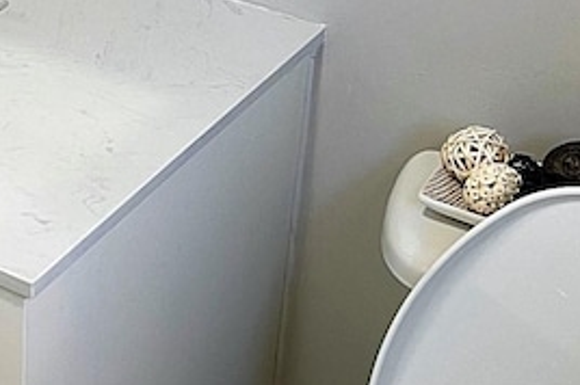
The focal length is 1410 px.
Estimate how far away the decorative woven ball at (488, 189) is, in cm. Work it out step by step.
Opposite edges: (461, 189), (521, 189)
Physical span: about 5.6 cm
Span in the image = 521 - 461 = 60 px
Distance from the camera = focal length * physical span / span in the image = 1410 * 5.6 / 60 = 131.6 cm
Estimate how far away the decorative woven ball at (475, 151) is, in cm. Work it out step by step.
Opposite edges: (441, 165), (503, 137)
Physical span: about 6.6 cm
Span in the image = sqrt((503 - 441)^2 + (165 - 137)^2) = 68 px
Distance from the camera = focal length * physical span / span in the image = 1410 * 6.6 / 68 = 136.9 cm
